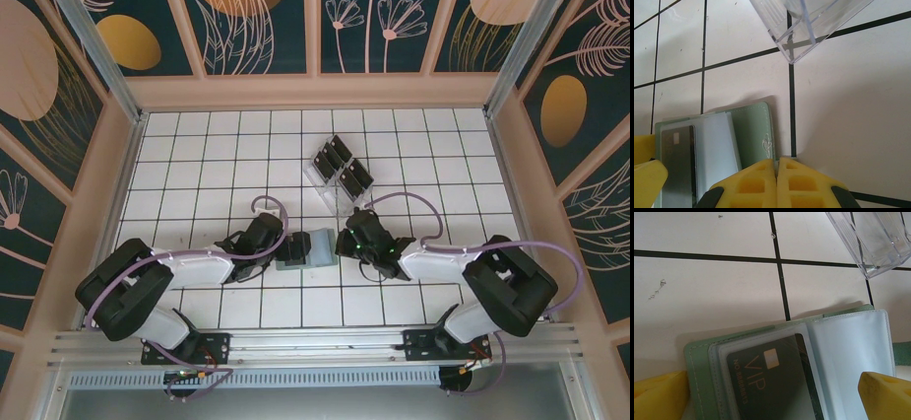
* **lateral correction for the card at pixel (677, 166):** 0.095m left
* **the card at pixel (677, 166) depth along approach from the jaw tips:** 0.053m
